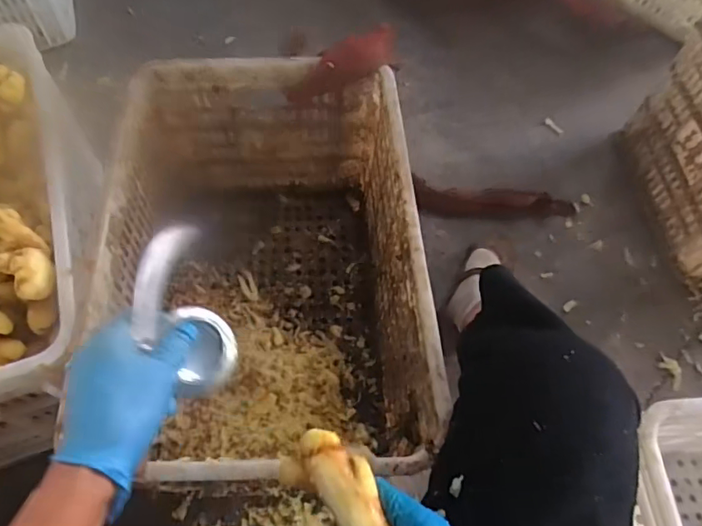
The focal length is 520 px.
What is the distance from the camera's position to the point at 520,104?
1048mm

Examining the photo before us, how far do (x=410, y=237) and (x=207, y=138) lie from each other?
39.6 cm

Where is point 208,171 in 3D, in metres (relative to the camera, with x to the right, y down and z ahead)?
(-0.238, -0.152, 0.852)

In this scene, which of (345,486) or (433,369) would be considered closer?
(345,486)

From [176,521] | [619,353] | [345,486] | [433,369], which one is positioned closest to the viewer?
[345,486]

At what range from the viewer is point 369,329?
79.2 cm

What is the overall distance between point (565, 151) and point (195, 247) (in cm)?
68.7

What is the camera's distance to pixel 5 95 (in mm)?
633

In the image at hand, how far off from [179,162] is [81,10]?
56.0 centimetres

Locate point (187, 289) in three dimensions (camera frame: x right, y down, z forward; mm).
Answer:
(-259, 41, 805)

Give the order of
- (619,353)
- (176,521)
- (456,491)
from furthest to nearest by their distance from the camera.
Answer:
(619,353) > (176,521) > (456,491)

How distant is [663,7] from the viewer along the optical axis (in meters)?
1.14

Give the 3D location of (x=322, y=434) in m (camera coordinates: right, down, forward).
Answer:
(-0.019, 0.114, 0.345)

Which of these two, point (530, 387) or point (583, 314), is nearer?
point (530, 387)

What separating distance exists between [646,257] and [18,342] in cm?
92.5

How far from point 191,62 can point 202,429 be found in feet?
1.63

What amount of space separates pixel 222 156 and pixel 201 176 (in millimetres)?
62

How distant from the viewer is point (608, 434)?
353 millimetres

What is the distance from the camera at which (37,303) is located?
1.796 ft

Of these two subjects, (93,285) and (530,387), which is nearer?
(530,387)

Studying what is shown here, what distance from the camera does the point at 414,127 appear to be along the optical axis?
1.05 metres

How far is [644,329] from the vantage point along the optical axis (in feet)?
2.75

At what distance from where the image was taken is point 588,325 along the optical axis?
83.8 centimetres
